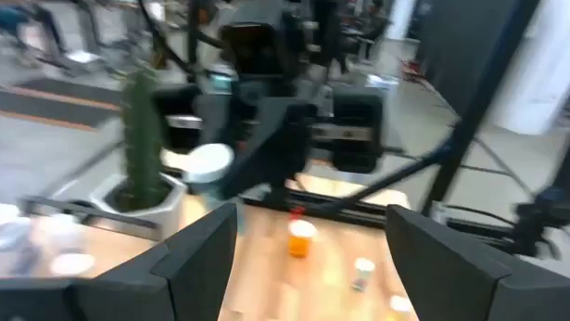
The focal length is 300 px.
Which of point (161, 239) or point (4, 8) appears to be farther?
point (4, 8)

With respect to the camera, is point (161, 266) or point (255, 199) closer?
point (161, 266)

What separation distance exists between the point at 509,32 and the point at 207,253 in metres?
0.605

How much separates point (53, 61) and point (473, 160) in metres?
4.742

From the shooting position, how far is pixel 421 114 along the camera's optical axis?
3.892 metres

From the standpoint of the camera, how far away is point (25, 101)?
2820 millimetres

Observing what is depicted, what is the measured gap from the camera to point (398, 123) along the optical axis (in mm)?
3514

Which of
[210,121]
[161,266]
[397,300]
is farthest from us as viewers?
[397,300]

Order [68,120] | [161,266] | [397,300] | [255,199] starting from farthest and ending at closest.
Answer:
[68,120] → [255,199] → [397,300] → [161,266]

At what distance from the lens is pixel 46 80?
329.9cm

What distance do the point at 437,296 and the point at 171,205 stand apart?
484 mm

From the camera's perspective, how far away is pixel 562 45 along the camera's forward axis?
3160mm

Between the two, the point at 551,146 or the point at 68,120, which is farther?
the point at 551,146

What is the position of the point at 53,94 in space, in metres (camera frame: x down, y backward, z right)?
(-0.671, -3.019, -2.347)

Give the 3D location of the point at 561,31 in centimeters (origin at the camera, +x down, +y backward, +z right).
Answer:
(-134.6, -311.6, 287.7)

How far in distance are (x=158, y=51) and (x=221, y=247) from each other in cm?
452.2

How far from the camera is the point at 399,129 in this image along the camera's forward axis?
338.4 centimetres

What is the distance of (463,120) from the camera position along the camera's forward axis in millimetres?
566

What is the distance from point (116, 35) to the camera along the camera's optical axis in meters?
3.949

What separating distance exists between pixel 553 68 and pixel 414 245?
14.514 feet

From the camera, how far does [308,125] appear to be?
209 millimetres

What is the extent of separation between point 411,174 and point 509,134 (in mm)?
3897

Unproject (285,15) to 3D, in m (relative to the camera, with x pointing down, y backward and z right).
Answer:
(-0.101, -0.209, 0.001)
